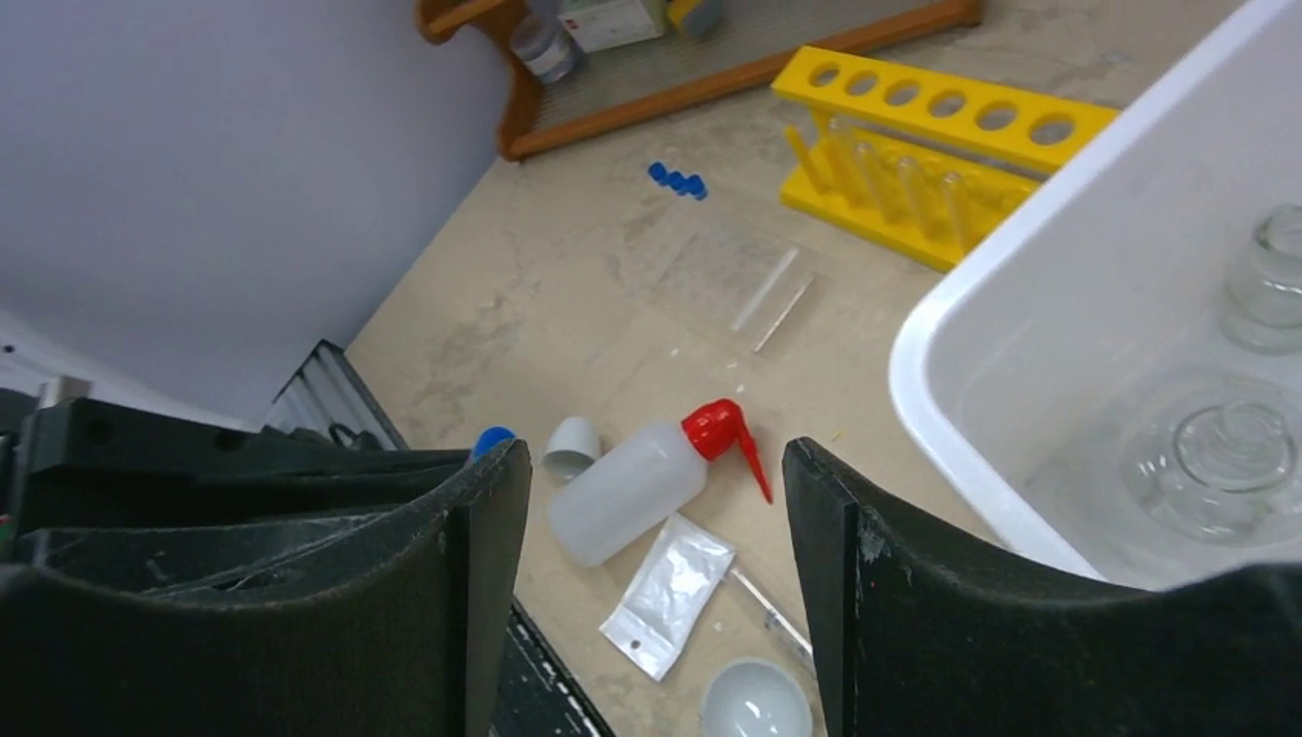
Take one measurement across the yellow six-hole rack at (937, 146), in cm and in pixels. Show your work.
True size ≈ 11.4 cm
Opposite edges: (911, 257), (949, 76)
Size in the image = √((949 − 911)² + (257 − 76)²) = 185 px
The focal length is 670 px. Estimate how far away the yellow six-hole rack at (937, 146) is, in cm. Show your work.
Distance from the camera = focal length × true size / size in the image = 670 × 11.4 / 185 = 41.3 cm
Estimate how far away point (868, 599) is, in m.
0.089
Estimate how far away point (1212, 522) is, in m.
0.316
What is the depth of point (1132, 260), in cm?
27.4
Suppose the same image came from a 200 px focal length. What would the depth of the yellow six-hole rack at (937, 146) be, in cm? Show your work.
Distance from the camera = focal length × true size / size in the image = 200 × 11.4 / 185 = 12.3 cm
